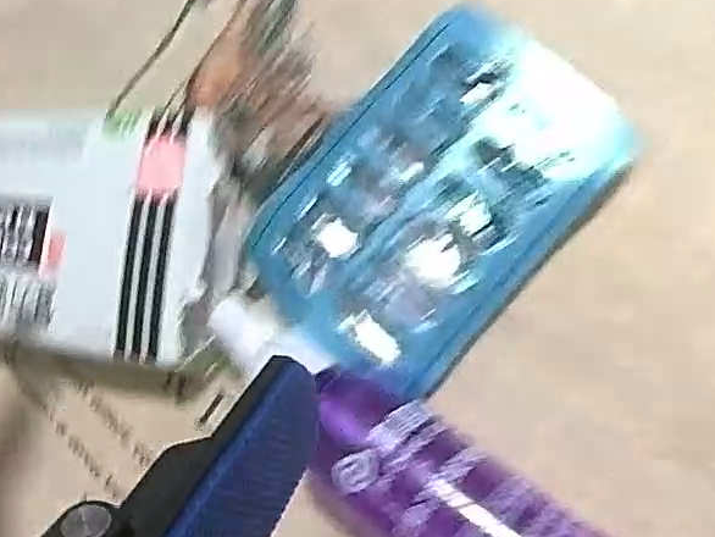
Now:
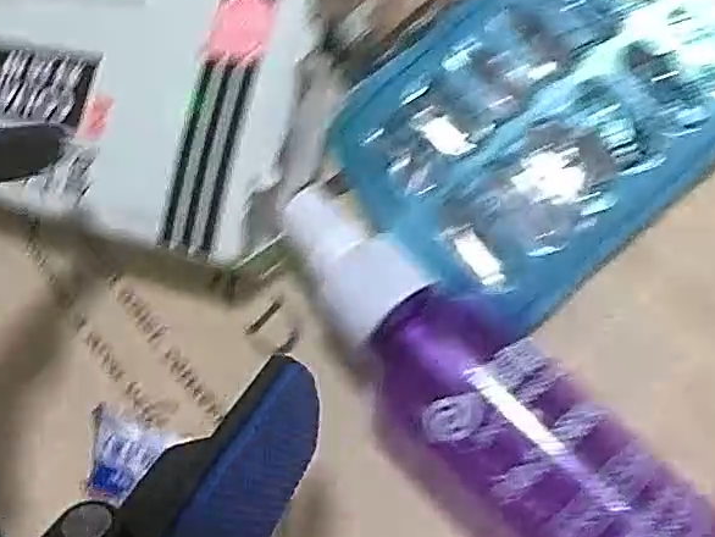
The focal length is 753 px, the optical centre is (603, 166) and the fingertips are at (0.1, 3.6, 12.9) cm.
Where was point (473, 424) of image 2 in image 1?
[372, 475]
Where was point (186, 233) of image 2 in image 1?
[135, 344]
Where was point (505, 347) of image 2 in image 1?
[396, 409]
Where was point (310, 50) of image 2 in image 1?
[220, 179]
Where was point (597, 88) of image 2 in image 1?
[454, 182]
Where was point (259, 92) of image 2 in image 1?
[181, 219]
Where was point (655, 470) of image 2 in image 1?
[532, 499]
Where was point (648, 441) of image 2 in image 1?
[527, 476]
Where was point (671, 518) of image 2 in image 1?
out of view
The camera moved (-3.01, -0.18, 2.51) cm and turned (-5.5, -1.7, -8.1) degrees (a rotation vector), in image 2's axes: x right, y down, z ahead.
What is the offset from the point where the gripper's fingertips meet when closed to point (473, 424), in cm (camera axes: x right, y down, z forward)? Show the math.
Match in image 1: (372, 475)
Lens distortion: too large to triangulate
Depth: about 13.0 cm
Right of the camera: about -2.4 cm
Down from the camera: about 4.7 cm
Offset = (right, down, depth) - fingertips = (-2.4, 4.7, 13.0) - (0.1, 3.6, 12.9) = (-2.5, 1.1, 0.1) cm
If I closed now, would that point be between the fingertips? maybe
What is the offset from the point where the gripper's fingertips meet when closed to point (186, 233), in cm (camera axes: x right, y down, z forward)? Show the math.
Match in image 1: (135, 344)
Lens distortion: too large to triangulate
Depth: about 15.0 cm
Right of the camera: about -9.4 cm
Down from the camera: about 1.5 cm
Offset = (right, down, depth) - fingertips = (-9.4, 1.5, 15.0) - (0.1, 3.6, 12.9) = (-9.5, -2.1, 2.1) cm
If I closed now, would that point be between the fingertips? no
